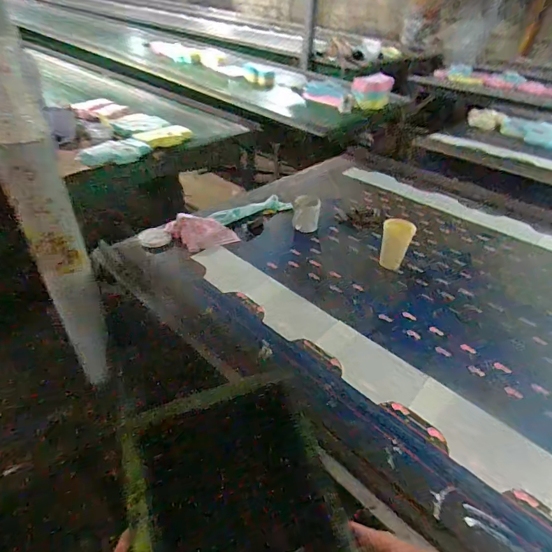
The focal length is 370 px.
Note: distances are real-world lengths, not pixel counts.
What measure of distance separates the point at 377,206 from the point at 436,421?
0.869 meters

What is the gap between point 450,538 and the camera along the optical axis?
56.7 centimetres

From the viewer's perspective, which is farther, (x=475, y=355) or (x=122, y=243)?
(x=122, y=243)

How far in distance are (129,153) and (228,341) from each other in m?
1.251

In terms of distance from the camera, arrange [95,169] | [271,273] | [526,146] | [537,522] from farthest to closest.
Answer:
[526,146]
[95,169]
[271,273]
[537,522]

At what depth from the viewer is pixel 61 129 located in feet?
6.502

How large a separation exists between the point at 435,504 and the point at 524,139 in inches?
99.70

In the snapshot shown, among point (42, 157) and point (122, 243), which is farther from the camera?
point (122, 243)

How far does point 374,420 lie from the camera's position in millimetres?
704

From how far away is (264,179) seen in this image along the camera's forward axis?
9.165ft

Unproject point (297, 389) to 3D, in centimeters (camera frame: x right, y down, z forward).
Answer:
(4.3, 23.1, 74.7)

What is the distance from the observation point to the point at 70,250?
907mm

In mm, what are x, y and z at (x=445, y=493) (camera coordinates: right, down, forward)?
(283, 363, 613)

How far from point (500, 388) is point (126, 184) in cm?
165.0

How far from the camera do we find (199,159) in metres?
2.603

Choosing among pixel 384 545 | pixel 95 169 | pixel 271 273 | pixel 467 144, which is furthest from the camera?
pixel 467 144

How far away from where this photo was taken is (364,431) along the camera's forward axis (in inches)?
27.26

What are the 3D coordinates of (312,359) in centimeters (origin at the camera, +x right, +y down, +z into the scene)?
(8.1, 18.4, 81.0)

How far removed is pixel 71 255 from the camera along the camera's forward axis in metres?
0.912

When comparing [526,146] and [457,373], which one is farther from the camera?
[526,146]

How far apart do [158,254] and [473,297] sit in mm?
910

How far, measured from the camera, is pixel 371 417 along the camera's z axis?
2.330 ft

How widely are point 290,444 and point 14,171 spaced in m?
0.772
